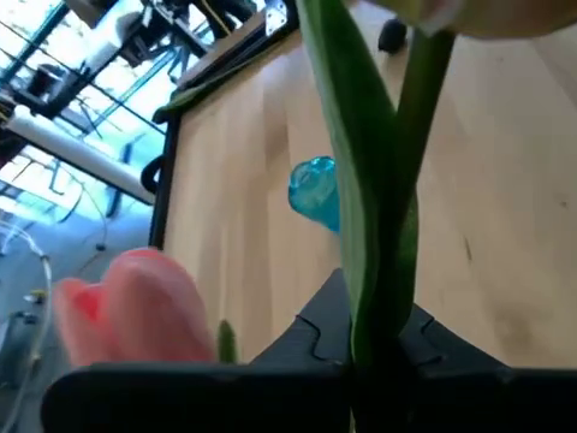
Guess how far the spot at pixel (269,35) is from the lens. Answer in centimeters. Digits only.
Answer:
75.5
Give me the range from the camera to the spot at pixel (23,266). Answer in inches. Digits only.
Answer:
146.6
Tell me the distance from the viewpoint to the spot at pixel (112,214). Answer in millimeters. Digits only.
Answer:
3019
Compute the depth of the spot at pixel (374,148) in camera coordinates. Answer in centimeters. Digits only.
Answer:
6.9
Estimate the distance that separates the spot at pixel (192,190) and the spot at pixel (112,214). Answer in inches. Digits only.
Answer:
101.7
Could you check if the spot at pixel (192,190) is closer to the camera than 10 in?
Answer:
nope
